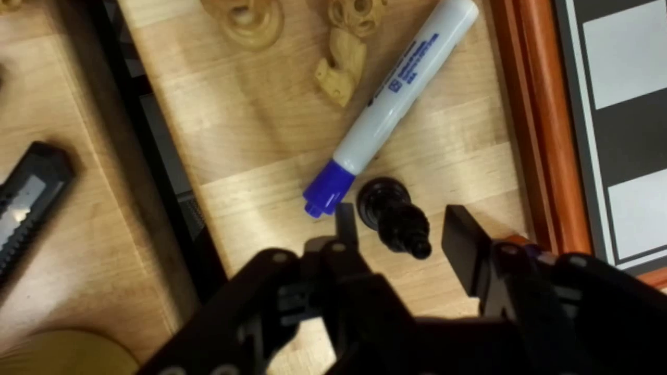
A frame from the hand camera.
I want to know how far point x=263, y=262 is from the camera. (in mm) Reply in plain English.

The depth of point x=263, y=262 is 116 millimeters.

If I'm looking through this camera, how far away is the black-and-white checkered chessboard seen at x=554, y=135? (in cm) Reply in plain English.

In this image, the depth of the black-and-white checkered chessboard seen at x=554, y=135 is roughly 18.0 centimeters.

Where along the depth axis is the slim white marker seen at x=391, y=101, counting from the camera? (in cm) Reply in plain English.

Relative to the camera, the slim white marker seen at x=391, y=101 sits at a depth of 17.5 centimeters.

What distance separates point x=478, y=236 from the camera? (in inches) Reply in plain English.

The depth of point x=478, y=236 is 5.4 inches.

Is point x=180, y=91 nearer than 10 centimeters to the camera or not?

no

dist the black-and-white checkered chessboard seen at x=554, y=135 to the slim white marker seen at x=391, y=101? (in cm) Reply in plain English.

The actual distance between the black-and-white checkered chessboard seen at x=554, y=135 and the slim white marker seen at x=391, y=101 is close to 7.9 centimeters.

